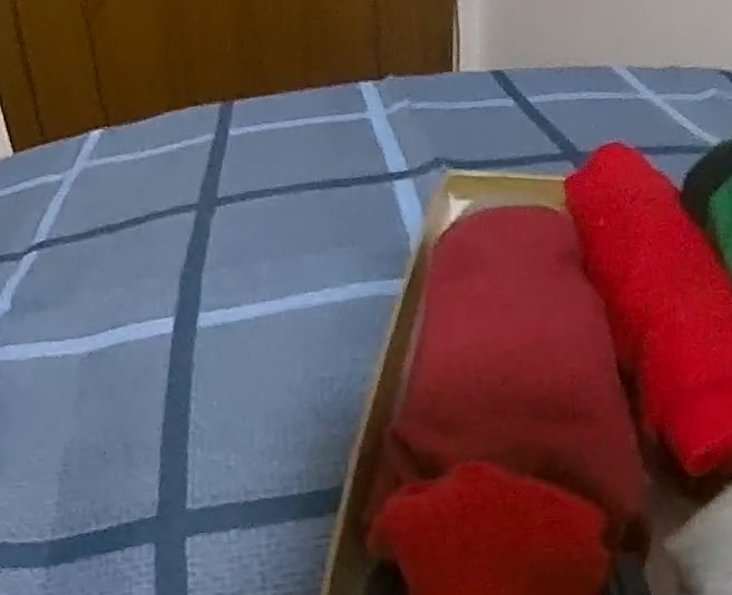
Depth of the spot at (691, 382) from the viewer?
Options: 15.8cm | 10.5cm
15.8cm
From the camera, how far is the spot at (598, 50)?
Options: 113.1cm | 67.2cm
113.1cm
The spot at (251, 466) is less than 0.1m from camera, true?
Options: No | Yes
No
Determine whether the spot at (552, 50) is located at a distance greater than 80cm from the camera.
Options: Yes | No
Yes
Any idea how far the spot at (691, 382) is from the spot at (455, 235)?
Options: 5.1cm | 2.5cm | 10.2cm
10.2cm
